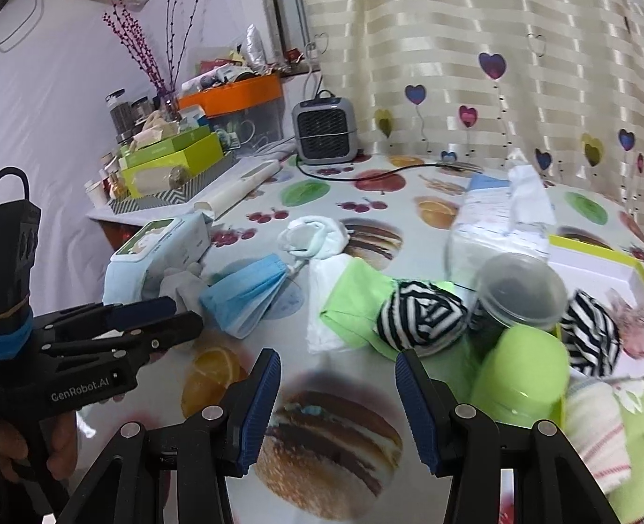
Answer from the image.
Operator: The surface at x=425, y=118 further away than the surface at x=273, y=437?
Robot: yes
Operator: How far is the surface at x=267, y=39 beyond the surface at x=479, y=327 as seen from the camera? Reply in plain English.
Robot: It's 46.4 centimeters deeper.
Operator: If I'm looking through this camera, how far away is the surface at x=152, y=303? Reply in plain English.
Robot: Somewhere near 19.6 centimeters.
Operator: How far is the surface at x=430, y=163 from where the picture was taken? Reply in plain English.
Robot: It's 50.3 centimeters away.
